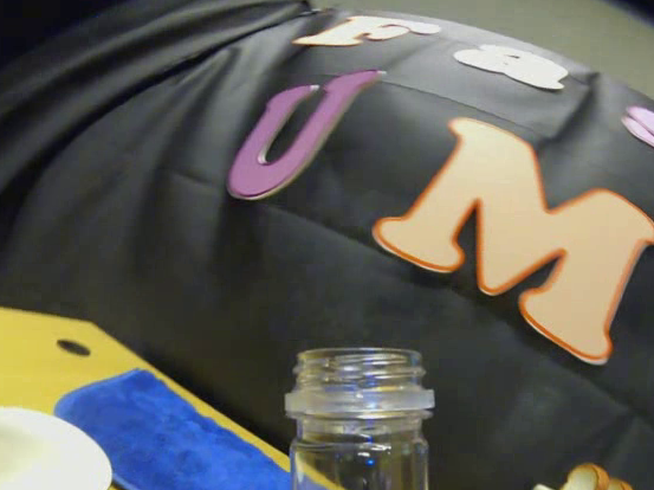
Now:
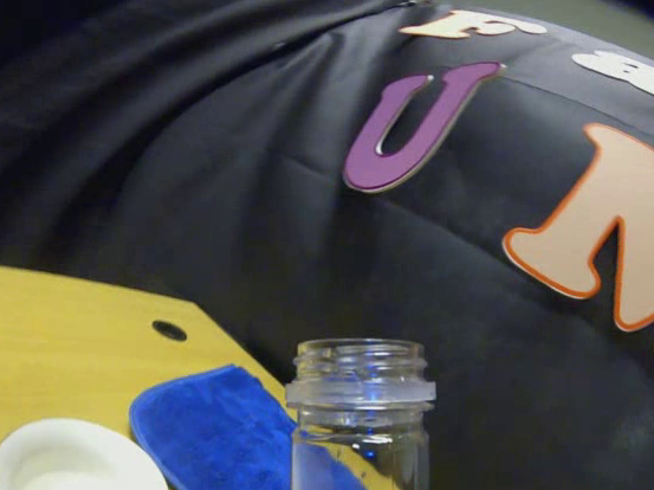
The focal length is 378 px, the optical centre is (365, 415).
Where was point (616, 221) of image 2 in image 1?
[475, 202]
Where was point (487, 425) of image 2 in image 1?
hidden
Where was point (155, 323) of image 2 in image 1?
[59, 342]
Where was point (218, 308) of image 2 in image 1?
[115, 323]
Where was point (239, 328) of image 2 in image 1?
[136, 340]
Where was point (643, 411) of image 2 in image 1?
[520, 362]
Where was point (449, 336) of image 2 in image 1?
[335, 319]
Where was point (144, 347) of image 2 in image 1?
[53, 363]
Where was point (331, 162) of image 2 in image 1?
[216, 174]
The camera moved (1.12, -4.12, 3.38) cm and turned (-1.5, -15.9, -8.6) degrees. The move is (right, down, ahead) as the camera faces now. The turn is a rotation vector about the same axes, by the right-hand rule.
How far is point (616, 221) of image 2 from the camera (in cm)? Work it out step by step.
Match in image 1: (475, 202)
Lens distortion: too large to triangulate
Depth by eye ≈ 30.6 cm
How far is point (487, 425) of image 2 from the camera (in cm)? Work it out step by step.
Match in image 1: hidden, so can't triangulate
Depth by eye ≈ 41.9 cm
